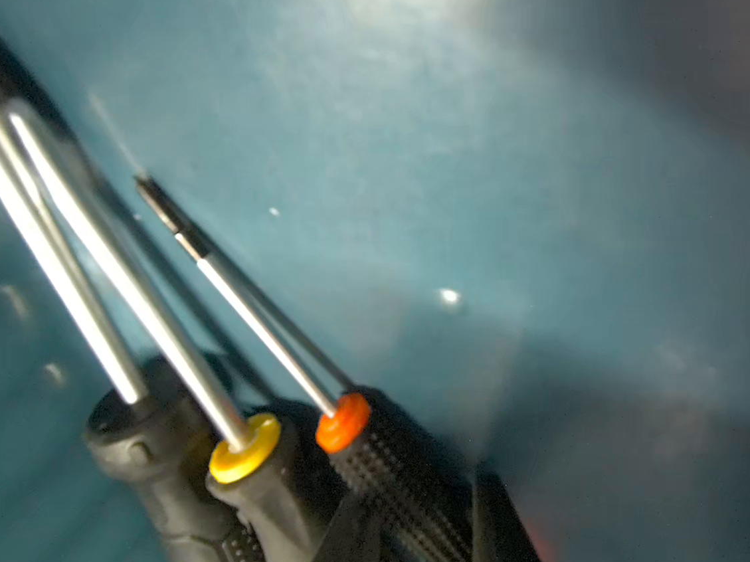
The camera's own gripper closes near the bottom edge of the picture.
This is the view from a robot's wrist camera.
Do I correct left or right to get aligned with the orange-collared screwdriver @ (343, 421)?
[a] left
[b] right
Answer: a
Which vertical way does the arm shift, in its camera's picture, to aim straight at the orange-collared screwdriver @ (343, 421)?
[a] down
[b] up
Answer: b
